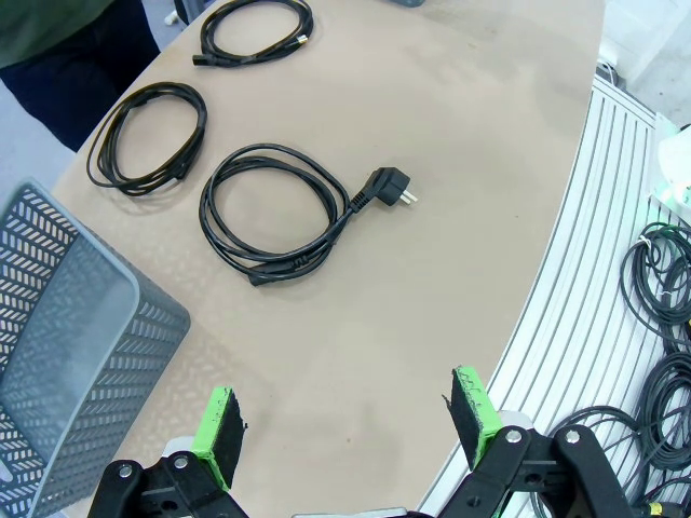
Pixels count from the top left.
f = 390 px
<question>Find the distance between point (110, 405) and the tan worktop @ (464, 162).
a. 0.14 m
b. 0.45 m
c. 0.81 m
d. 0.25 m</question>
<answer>b. 0.45 m</answer>
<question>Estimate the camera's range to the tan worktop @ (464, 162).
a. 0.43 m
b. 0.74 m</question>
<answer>a. 0.43 m</answer>
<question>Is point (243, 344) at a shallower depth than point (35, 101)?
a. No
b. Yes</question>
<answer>b. Yes</answer>
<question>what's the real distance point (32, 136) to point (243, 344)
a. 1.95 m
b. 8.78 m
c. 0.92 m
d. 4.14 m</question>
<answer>a. 1.95 m</answer>
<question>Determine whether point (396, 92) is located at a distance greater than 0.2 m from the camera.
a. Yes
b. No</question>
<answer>a. Yes</answer>
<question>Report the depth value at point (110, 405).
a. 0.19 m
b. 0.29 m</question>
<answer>b. 0.29 m</answer>
